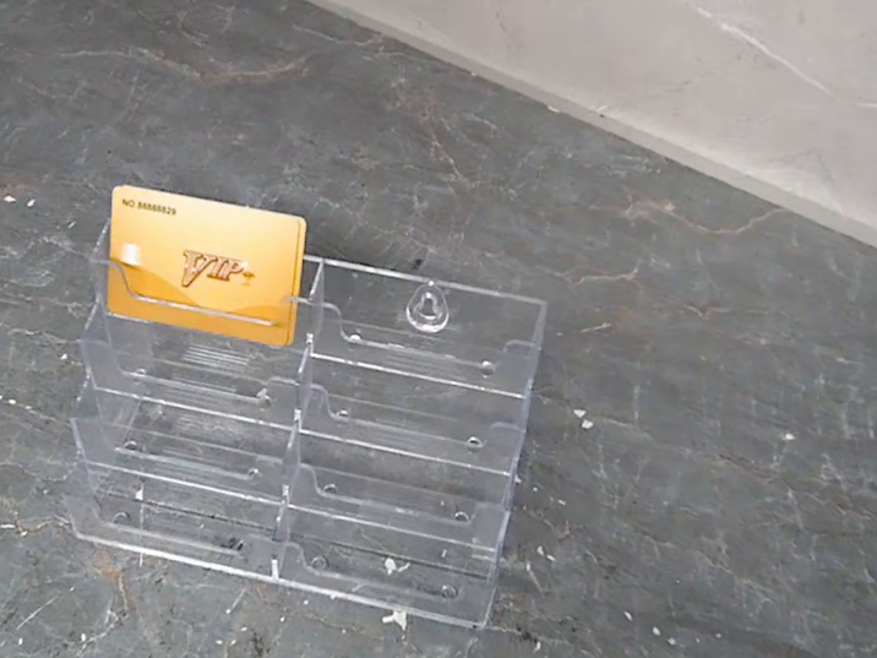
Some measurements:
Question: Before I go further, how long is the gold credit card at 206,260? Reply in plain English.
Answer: The maximum extent of the gold credit card at 206,260 is roughly 8.8 cm.

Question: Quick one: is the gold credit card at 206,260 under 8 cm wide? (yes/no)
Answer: Yes.

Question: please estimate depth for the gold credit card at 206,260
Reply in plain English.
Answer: The gold credit card at 206,260 is at a depth of 36.8 cm.

